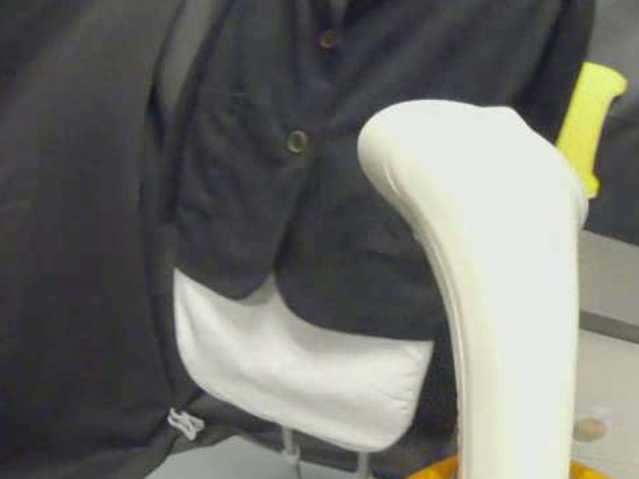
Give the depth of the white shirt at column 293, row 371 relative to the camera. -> Roughly 50.4 centimeters.
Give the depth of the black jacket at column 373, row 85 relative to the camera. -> Roughly 41.0 centimeters.
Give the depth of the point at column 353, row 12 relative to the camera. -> Roughly 40.3 centimeters.
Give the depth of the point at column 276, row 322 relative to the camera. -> Roughly 51.1 centimeters.
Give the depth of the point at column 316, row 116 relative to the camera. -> Roughly 43.4 centimeters.
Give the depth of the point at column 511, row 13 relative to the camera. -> Roughly 34.9 centimeters.
